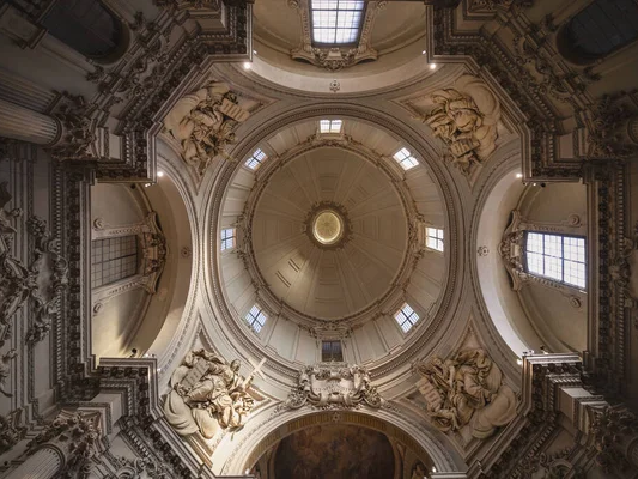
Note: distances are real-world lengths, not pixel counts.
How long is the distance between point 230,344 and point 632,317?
1675 centimetres

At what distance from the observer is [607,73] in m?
11.1

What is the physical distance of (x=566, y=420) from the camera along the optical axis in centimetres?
1390

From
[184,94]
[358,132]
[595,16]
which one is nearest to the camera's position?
[595,16]

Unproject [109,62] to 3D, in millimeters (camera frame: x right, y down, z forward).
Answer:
(-6217, -5242, 12016)

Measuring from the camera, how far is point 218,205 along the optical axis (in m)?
20.0

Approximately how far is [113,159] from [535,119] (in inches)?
567

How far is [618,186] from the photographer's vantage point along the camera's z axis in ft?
40.9

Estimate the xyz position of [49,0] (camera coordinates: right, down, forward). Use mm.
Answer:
(-6476, -5744, 9754)

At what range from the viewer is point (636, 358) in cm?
1253

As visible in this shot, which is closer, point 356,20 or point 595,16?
point 595,16

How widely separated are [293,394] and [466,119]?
15.1 meters

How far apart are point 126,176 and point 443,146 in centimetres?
1347

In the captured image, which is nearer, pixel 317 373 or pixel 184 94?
pixel 184 94

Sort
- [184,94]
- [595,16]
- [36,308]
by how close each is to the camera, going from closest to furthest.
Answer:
1. [595,16]
2. [36,308]
3. [184,94]

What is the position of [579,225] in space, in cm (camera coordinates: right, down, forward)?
(1006, -53, 1535)

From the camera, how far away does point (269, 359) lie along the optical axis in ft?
69.7

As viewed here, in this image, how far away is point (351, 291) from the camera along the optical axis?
29158 millimetres

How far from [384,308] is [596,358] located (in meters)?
13.9

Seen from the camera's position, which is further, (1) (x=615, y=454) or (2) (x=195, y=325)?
(2) (x=195, y=325)

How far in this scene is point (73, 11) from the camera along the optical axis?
10.8 metres

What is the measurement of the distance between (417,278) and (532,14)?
1637cm

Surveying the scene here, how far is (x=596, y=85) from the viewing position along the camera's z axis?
37.7ft
